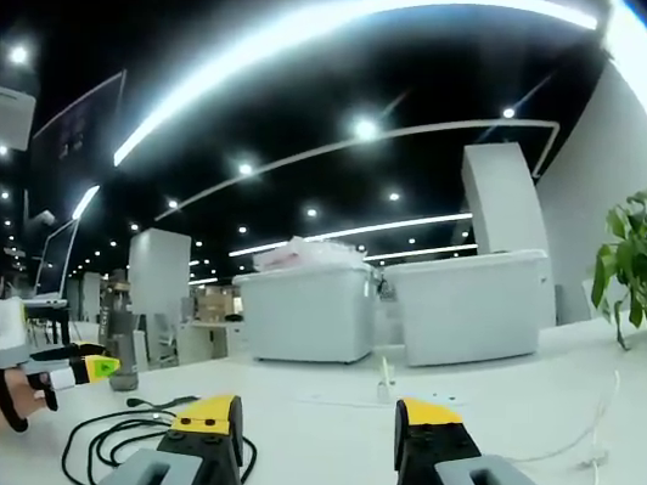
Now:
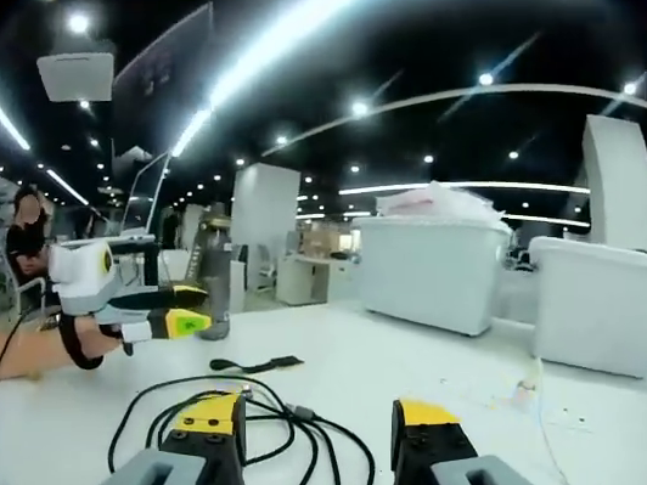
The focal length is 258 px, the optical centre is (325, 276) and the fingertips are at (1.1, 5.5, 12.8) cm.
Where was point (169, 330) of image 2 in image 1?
[89, 373]
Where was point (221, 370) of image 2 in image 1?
[137, 406]
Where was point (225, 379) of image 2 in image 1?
[142, 413]
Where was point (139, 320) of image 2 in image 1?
[63, 367]
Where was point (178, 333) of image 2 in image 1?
[96, 376]
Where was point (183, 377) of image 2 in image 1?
[105, 415]
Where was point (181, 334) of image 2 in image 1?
[99, 377]
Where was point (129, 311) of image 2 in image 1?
[52, 362]
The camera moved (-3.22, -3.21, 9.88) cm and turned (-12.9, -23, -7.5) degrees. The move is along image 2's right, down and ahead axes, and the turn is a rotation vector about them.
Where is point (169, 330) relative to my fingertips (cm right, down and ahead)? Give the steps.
In image 1: (89, 373)
Lens distortion: too large to triangulate
Estimated depth ~ 22.5 cm
Right of the camera ~ -16.0 cm
Down from the camera ~ 5.5 cm
Offset = (right, down, depth) - fingertips = (-16.0, 5.5, 22.5) - (1.1, 5.5, 12.8) = (-17.1, 0.0, 9.7) cm
Between the fingers? no
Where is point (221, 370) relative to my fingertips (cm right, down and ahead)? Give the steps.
In image 1: (137, 406)
Lens distortion: too large to triangulate
Estimated depth ~ 30.1 cm
Right of the camera ~ -13.5 cm
Down from the camera ~ 12.2 cm
Offset = (right, down, depth) - fingertips = (-13.5, 12.2, 30.1) - (1.1, 5.5, 12.8) = (-14.6, 6.7, 17.3) cm
Between the fingers? no
